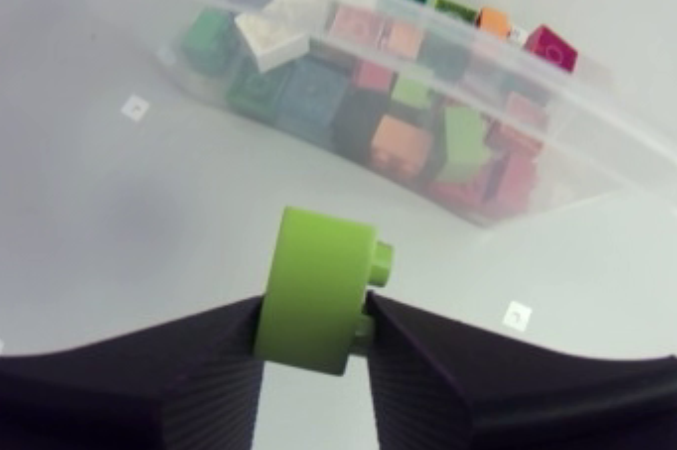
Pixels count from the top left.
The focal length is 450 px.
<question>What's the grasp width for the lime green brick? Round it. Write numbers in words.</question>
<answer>two centimetres</answer>
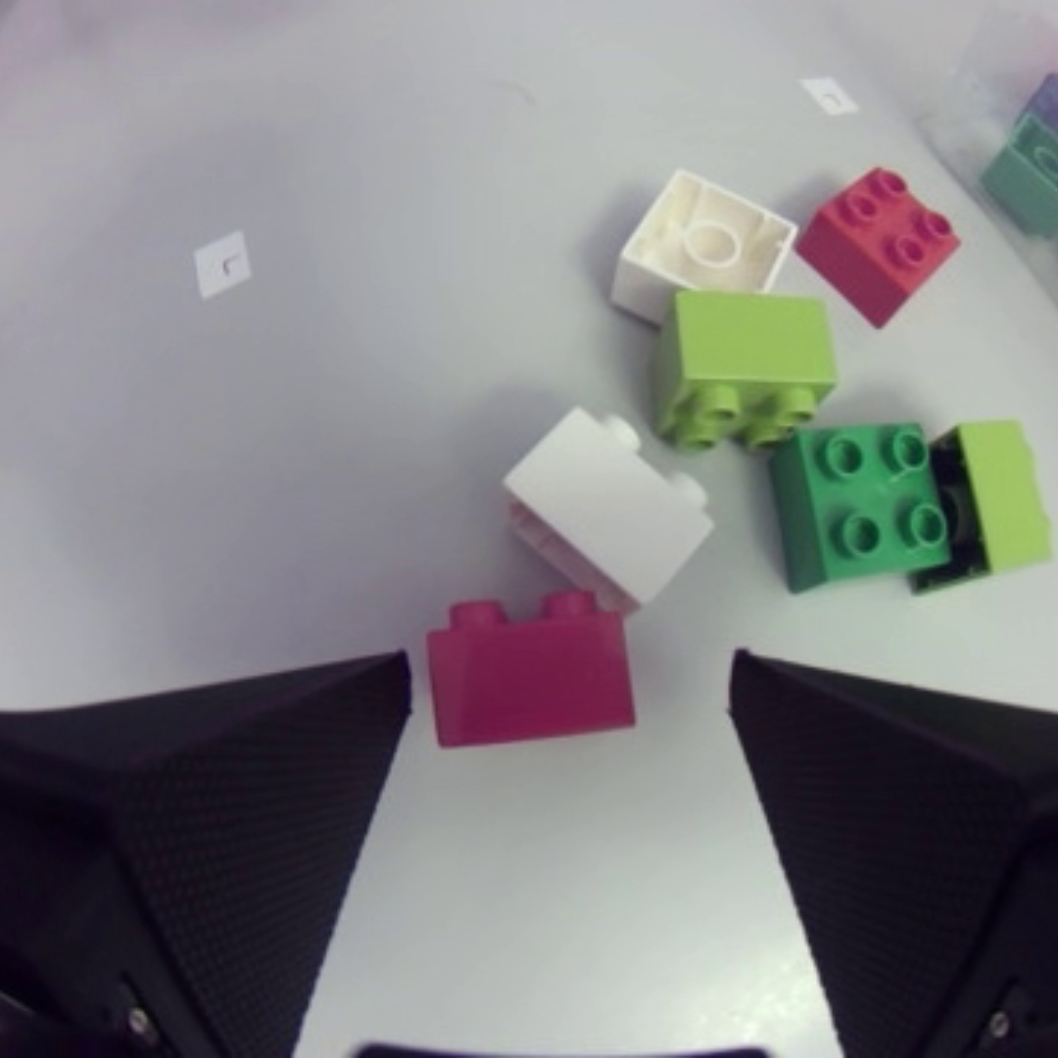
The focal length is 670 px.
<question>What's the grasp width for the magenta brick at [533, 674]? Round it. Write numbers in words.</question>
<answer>two centimetres</answer>
